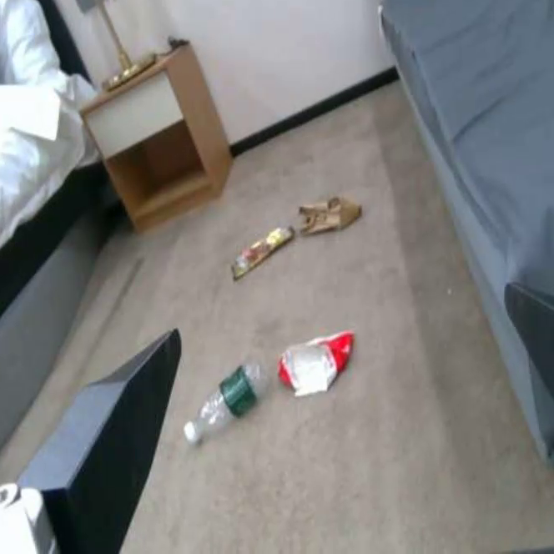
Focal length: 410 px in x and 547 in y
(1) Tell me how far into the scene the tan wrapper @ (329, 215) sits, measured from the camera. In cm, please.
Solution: 114.7 centimetres
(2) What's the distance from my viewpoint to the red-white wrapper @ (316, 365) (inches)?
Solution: 31.4 inches
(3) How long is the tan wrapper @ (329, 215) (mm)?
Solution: 173 millimetres
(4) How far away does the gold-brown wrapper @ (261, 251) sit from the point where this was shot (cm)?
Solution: 120.3 centimetres
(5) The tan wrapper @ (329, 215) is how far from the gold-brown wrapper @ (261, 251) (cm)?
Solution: 21.8 centimetres
